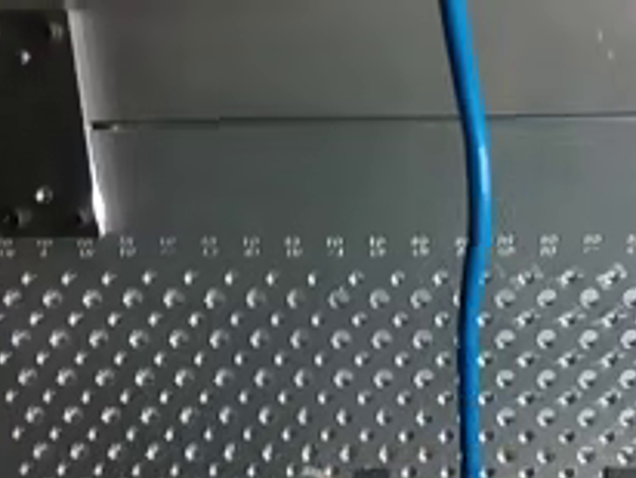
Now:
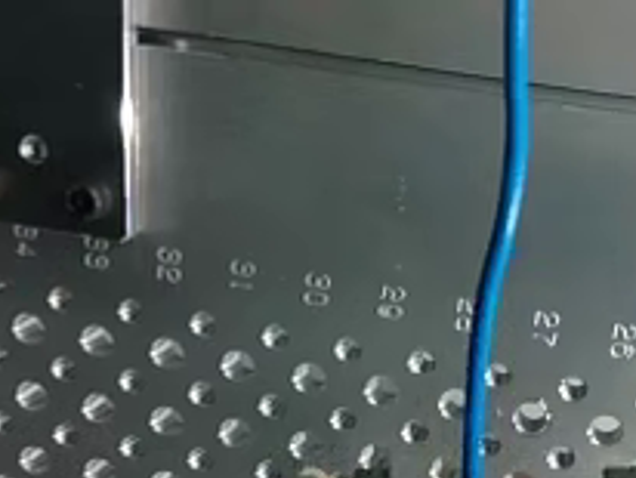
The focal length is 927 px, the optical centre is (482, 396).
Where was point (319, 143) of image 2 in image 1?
[197, 167]
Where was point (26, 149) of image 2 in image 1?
[40, 196]
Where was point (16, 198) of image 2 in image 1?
[37, 224]
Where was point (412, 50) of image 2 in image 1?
[235, 111]
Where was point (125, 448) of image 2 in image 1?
[118, 360]
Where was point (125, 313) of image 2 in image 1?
[106, 280]
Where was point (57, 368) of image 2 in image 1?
[72, 319]
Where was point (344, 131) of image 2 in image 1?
[208, 158]
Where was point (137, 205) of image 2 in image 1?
[104, 216]
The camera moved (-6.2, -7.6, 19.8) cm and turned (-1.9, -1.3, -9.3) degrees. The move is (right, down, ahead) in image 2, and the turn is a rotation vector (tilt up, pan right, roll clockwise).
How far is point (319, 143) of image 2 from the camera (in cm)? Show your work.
In image 1: (197, 167)
Lens distortion: small
With the camera's turn undone = (197, 167) rotated by (1.9, 1.3, 9.3) degrees = (260, 94)
Disparity in x = 260 − 319 = -59 px
Pixels from centre = 260 − 482 = -222 px
Depth = (focal length × move right − pixels from centre × move ahead) / disparity = (927 × (-6.2) − (-222) × 19.8) / (-59) = (-5747.4 − (-4395.6)) / (-59) = -1351.8 / (-59) = 22.9 cm
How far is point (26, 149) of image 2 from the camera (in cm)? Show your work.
In image 1: (40, 196)
Lens distortion: small
With the camera's turn undone = (40, 196) rotated by (1.9, 1.3, 9.3) degrees = (102, 99)
Disparity in x = 102 − 26 = 76 px
Pixels from centre = 102 − 482 = -380 px
Depth = (focal length × move right − pixels from centre × move ahead) / disparity = (927 × (-6.2) − (-380) × 19.8) / 76 = (-5747.4 − (-7524)) / 76 = 1776.6 / 76 = 23.4 cm
